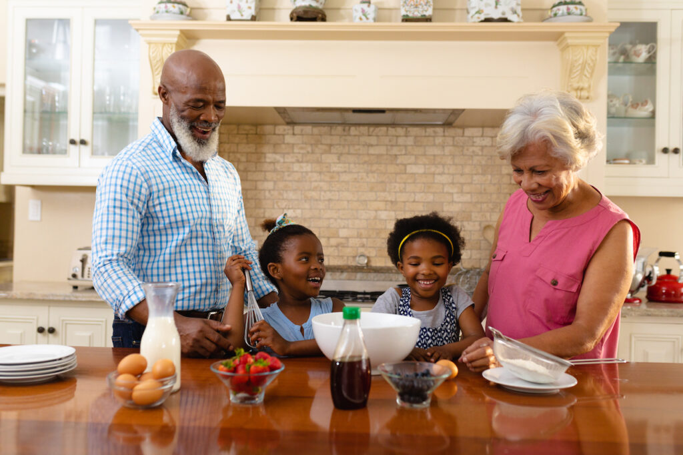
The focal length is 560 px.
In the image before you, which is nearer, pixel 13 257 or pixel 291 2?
pixel 291 2

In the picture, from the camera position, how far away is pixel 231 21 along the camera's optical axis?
3.06 metres

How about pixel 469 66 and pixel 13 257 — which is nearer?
pixel 469 66

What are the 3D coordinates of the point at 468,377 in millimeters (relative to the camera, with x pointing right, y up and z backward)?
(297, -350, -1317)

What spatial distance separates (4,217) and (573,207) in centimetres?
444

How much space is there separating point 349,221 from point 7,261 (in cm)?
255

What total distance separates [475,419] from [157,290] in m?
0.64

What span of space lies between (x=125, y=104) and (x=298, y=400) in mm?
2859

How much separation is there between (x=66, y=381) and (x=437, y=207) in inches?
111

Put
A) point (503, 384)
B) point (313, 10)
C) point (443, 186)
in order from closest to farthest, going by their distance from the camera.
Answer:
point (503, 384) < point (313, 10) < point (443, 186)

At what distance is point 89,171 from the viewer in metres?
3.42

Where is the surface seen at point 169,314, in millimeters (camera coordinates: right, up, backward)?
(-345, -175, -1132)

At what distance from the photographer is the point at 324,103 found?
123 inches

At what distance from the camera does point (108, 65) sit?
11.3 feet

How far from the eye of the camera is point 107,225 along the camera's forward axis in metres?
1.49

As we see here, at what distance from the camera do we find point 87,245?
373 centimetres

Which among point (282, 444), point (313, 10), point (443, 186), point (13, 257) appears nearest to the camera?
point (282, 444)

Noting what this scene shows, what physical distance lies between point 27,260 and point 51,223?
288 mm

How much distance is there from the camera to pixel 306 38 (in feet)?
10.2

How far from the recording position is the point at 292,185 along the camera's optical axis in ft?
12.3

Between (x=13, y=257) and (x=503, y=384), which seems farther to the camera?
(x=13, y=257)

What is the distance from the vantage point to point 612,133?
3293mm

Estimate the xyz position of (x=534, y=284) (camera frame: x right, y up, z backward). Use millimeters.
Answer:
(540, -159, -1576)
